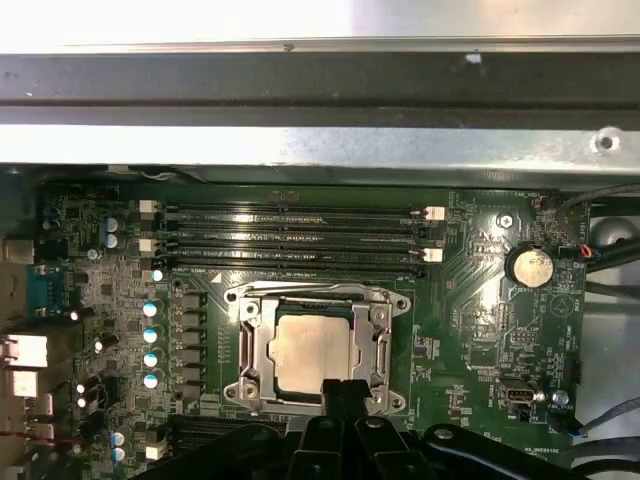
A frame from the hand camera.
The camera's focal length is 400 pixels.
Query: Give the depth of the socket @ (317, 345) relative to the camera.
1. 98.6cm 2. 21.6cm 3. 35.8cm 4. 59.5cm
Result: 2
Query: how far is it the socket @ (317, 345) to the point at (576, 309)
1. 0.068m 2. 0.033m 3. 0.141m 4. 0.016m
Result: 3
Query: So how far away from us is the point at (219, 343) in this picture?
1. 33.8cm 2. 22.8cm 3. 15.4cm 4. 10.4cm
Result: 2
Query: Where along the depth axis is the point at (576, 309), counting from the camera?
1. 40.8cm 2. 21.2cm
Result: 2
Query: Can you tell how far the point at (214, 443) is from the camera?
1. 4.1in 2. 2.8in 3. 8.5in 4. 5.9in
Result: 1
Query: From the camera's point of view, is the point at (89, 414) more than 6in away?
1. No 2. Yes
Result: 2
